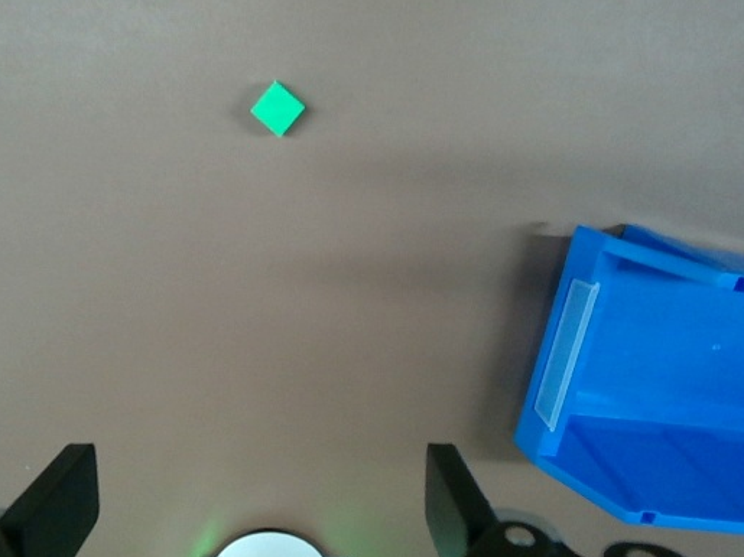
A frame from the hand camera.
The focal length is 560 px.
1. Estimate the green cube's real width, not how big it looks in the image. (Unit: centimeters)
Around 3.4 cm
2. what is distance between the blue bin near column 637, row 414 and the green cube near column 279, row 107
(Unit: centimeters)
Around 52.3 cm
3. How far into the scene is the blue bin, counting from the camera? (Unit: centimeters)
Around 62.7 cm
